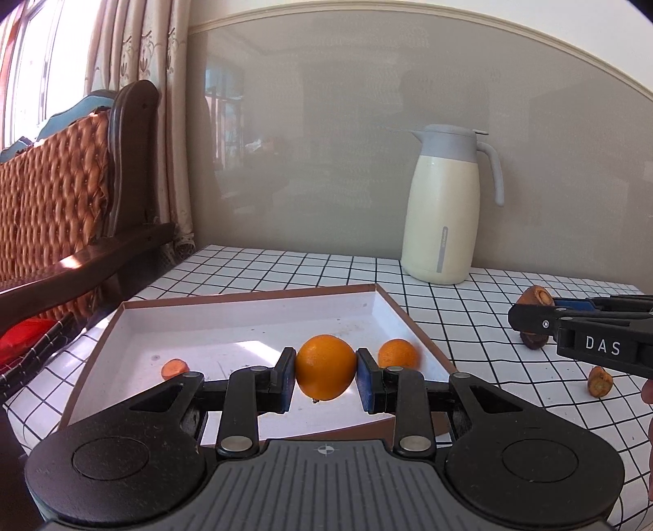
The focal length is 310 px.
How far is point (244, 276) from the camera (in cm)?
51.9
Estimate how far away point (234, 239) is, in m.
0.69
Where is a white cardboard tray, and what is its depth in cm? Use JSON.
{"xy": [220, 334], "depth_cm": 35.0}
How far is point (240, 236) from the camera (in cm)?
68.9
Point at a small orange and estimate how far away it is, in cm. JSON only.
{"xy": [325, 364], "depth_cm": 13.4}
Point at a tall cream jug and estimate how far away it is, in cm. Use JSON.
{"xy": [440, 227], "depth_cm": 46.9}
